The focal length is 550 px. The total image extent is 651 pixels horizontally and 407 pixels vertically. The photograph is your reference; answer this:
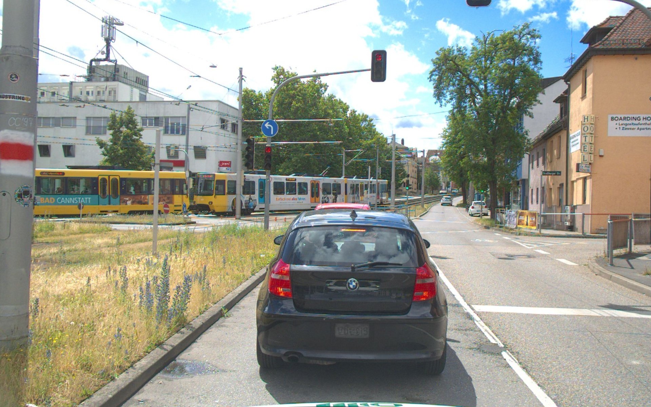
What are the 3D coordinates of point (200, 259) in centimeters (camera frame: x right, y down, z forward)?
(-295, 127, 1239)

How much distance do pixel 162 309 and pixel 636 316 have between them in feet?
20.8

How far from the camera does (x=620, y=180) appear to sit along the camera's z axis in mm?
26419

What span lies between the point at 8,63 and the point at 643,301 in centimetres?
929

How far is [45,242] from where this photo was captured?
1814 centimetres

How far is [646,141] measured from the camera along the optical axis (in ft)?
85.8

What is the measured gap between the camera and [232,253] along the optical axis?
11.4m

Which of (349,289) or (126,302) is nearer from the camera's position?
(349,289)

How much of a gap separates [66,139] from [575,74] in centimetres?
6490

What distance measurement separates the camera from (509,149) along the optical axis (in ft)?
119

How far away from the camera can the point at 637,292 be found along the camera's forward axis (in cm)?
966

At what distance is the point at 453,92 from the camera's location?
131 feet

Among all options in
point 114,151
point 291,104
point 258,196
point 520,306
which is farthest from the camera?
point 291,104

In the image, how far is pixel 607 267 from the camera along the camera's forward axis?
1228 centimetres

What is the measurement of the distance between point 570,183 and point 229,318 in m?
28.4

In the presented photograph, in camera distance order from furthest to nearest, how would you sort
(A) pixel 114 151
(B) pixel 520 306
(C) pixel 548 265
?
(A) pixel 114 151 > (C) pixel 548 265 > (B) pixel 520 306

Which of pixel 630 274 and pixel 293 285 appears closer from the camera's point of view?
pixel 293 285

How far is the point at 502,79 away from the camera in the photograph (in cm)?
3516

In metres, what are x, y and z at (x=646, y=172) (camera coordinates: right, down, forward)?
(15.13, -1.26, 26.21)

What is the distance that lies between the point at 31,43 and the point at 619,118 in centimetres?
2740

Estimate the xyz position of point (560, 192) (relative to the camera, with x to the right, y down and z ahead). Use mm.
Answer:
(14419, -468, 34357)

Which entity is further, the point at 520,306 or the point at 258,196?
the point at 258,196

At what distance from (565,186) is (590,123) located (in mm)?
6351
